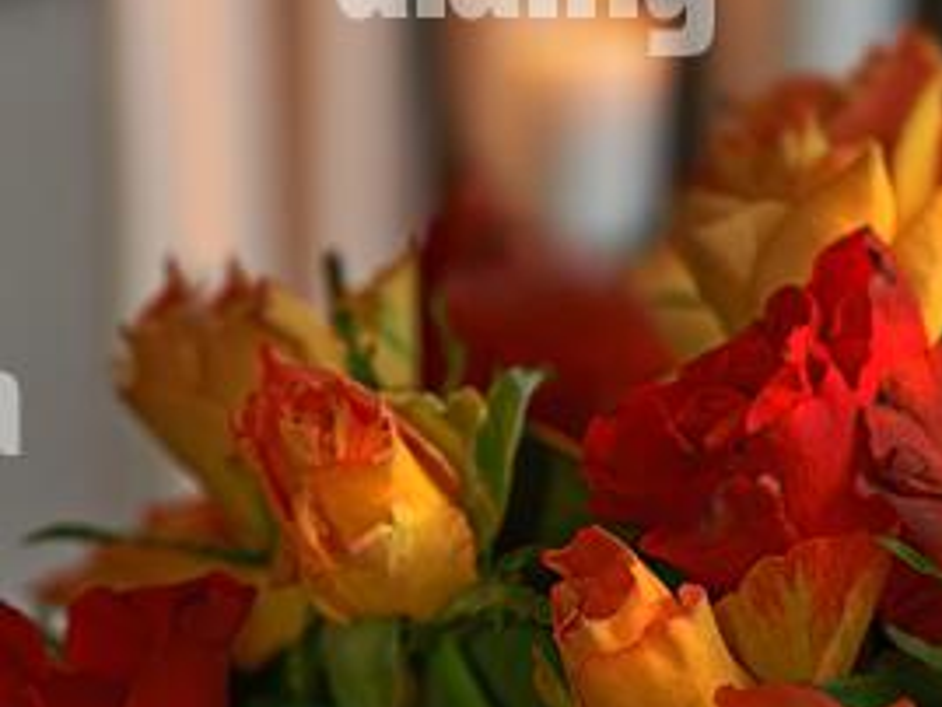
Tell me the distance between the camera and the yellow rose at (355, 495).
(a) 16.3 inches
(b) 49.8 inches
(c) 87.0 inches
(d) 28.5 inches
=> d
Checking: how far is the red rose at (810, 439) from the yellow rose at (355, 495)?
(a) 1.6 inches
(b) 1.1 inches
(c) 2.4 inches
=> c
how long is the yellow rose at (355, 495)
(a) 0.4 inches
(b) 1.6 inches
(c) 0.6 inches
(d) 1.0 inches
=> b
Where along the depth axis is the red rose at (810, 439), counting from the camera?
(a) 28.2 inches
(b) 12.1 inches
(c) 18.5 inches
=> a
